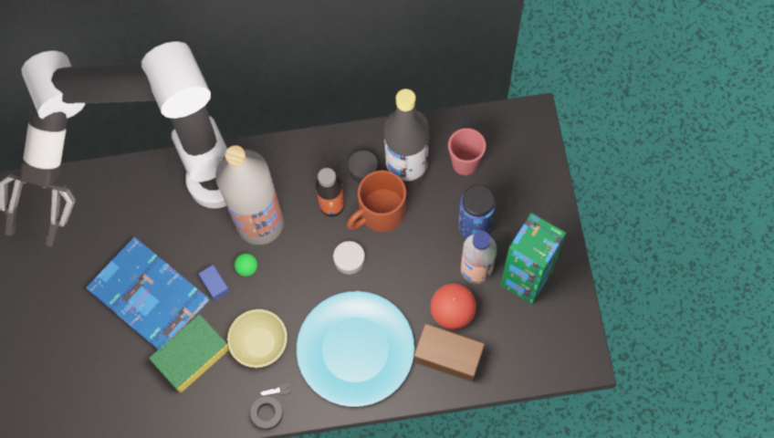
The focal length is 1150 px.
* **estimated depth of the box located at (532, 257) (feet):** 6.1
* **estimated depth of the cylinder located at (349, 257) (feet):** 6.8
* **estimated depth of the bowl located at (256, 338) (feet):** 6.7
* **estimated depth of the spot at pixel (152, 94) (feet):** 5.8
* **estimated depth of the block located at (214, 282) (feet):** 6.8
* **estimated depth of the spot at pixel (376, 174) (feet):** 6.8
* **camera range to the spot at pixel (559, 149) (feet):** 7.1
